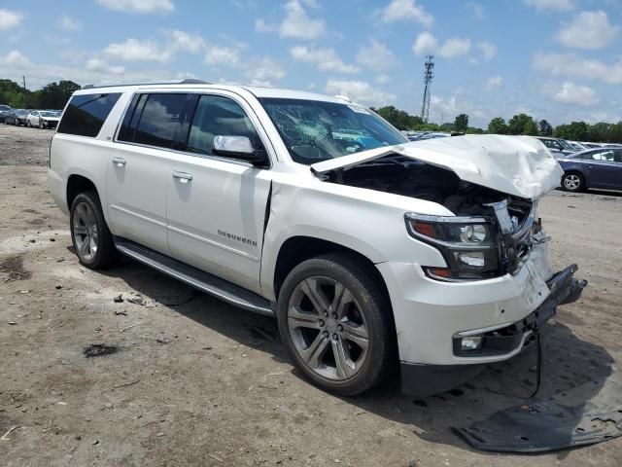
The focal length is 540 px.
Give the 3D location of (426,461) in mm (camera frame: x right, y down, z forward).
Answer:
(602, 1192, 2846)

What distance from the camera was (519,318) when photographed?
3.11 meters

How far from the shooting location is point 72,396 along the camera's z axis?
3.32m

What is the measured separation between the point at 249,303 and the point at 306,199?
36.3 inches

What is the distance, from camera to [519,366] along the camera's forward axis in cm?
397

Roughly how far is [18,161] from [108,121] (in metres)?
13.3

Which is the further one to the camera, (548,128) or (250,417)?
(548,128)

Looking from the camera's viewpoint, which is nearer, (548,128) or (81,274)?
(81,274)

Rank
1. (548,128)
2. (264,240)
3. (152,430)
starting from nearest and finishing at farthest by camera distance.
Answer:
(152,430) → (264,240) → (548,128)

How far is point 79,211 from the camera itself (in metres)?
5.79

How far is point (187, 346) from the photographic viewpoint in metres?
4.11

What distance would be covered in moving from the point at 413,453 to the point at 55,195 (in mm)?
4996

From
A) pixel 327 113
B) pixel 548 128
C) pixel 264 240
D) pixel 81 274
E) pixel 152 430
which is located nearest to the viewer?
pixel 152 430

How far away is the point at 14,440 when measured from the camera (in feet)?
9.38

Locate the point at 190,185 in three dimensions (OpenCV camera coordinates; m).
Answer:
(-0.94, -0.38, 4.25)

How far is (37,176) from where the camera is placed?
13.2 meters

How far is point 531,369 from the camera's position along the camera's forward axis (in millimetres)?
3932

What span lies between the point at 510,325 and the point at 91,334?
10.1 feet

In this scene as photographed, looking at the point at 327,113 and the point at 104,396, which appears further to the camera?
the point at 327,113

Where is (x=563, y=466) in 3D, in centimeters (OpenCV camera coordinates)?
(131, 121, 283)

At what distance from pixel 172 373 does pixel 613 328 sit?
12.2 feet

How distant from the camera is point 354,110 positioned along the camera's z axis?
483 centimetres

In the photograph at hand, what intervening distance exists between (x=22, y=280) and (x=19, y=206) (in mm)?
4245
